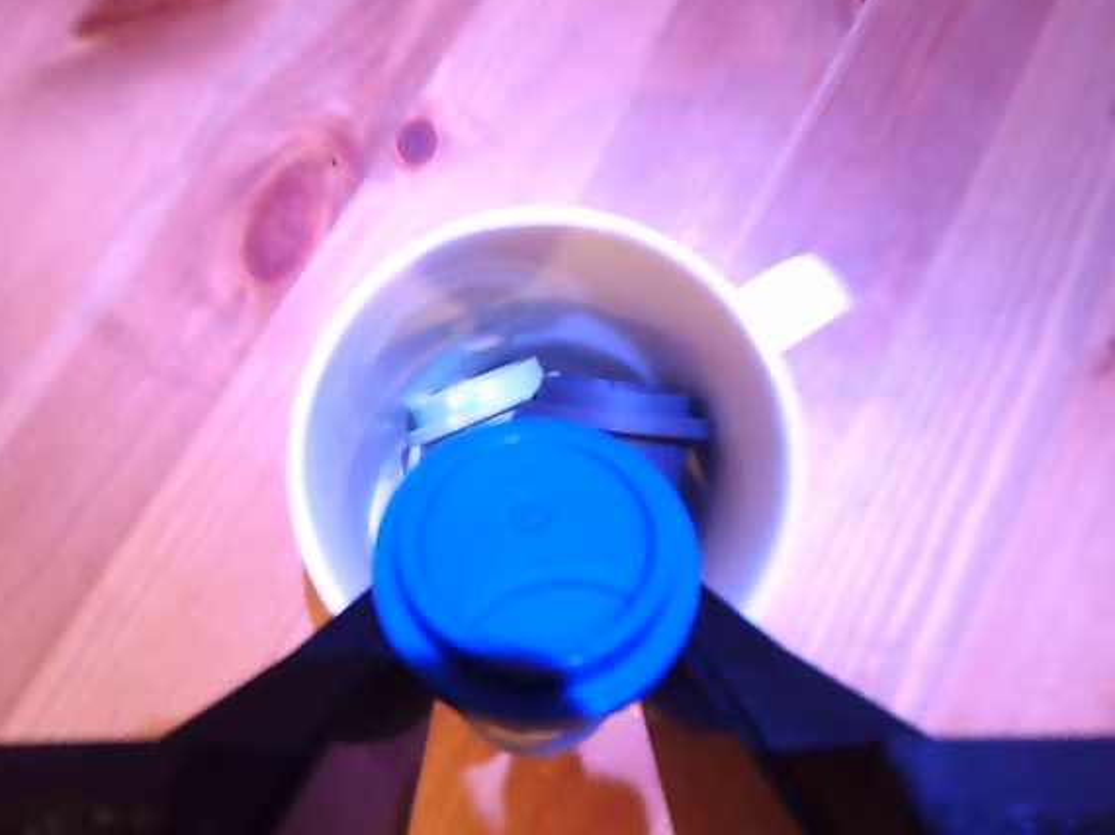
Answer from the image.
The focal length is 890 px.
**Which is nearest the camera out of the single bright blue coffee capsule and the coffee cup?**
The single bright blue coffee capsule is in front.

**Determine whether the single bright blue coffee capsule is wider than 1 cm.**
Yes

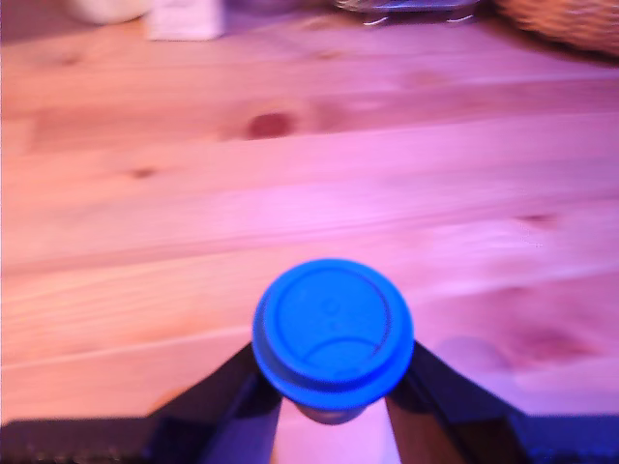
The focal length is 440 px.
**Determine whether the blue coffee capsule is wider than 5.5 cm.**
No

